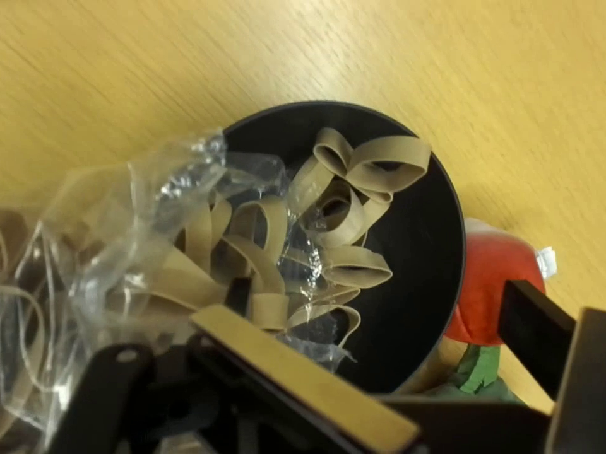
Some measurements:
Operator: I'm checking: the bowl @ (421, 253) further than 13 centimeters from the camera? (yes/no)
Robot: Yes.
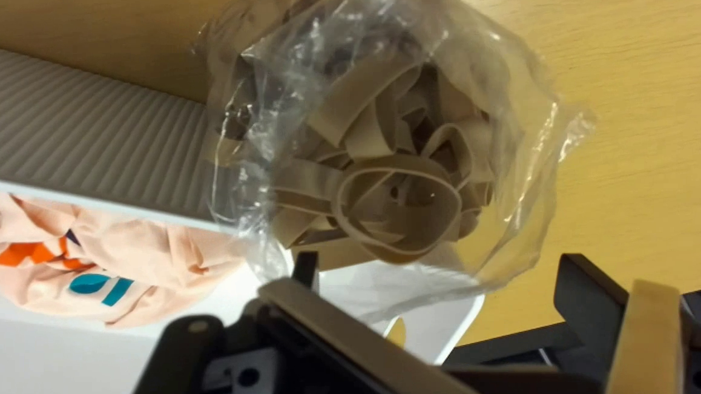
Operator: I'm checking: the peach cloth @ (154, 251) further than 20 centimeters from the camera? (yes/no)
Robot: Yes.
